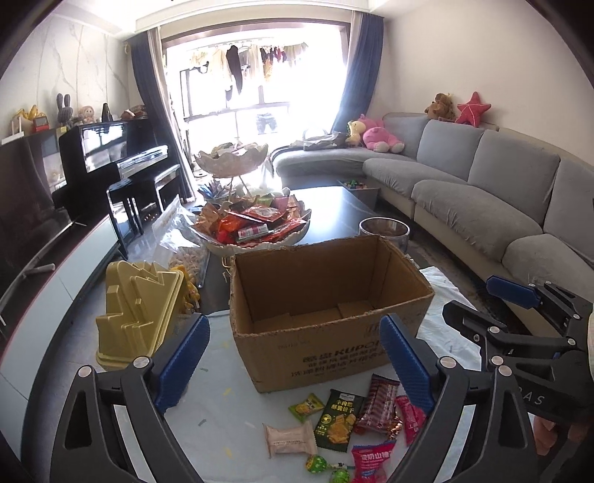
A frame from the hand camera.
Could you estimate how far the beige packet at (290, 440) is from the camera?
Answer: 0.21 m
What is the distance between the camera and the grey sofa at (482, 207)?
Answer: 0.77 m
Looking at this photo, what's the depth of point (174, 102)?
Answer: 2.88 m
